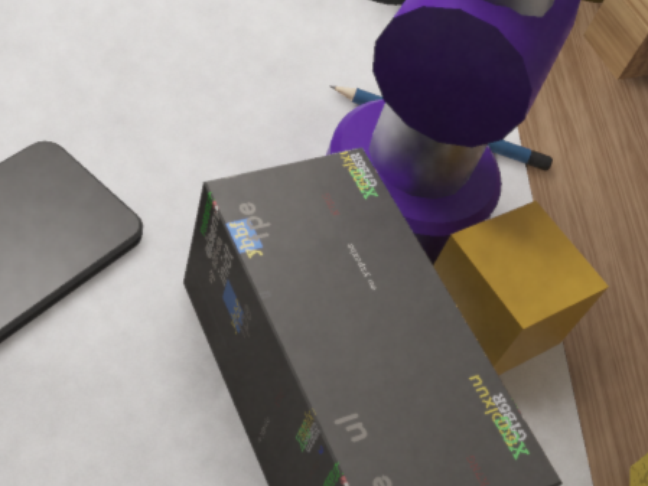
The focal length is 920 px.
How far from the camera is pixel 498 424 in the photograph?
30.4 centimetres

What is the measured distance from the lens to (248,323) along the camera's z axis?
325mm

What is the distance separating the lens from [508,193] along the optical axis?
1.522 ft

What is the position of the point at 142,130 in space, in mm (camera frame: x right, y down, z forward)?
(-86, -53, 434)

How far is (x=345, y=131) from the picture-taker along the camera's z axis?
414 mm

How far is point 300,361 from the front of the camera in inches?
11.83

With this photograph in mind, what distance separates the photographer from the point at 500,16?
315mm

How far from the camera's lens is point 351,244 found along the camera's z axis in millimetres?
333

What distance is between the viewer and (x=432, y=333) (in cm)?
31.9

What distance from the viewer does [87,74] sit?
446mm
